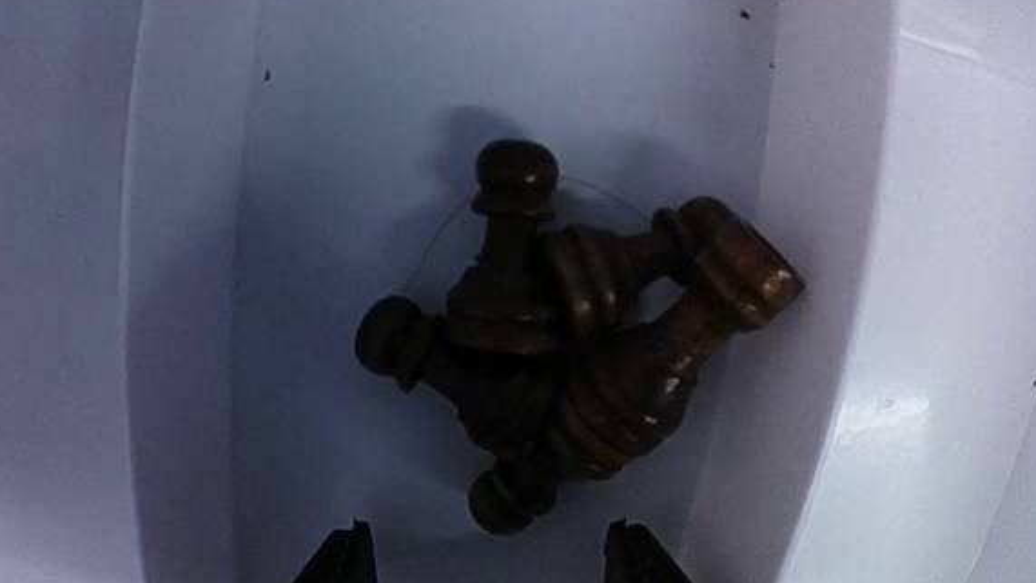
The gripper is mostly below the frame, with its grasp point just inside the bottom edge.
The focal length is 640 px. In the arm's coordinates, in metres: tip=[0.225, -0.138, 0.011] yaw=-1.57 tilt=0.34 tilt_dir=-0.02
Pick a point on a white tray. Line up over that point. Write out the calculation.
White tray: at (205, 166)
Where the gripper would land: (488, 538)
Gap right in the picture ≈ -0.038 m
Gap up in the picture ≈ 0.063 m
Picture right, in the arm's axes = (cos(yaw), sin(yaw)) = (cos(-1.57), sin(-1.57)) = (0.001, -1.000)
Picture up, in the arm's axes = (-sin(yaw), cos(yaw)) = (1.000, 0.001)
Move = gap right · picture right + gap up · picture up = -0.038 · (0.001, -1.000) + 0.063 · (1.000, 0.001) = (0.063, 0.038) m
Goal = tip + move = (0.225, -0.138) + (0.063, 0.038) = (0.288, -0.100) m
Distance to move = √(0.063² + 0.038²) = 0.074 m
Lined up already (within 0.02 m)? 0.074 ≥ 0.02, so no
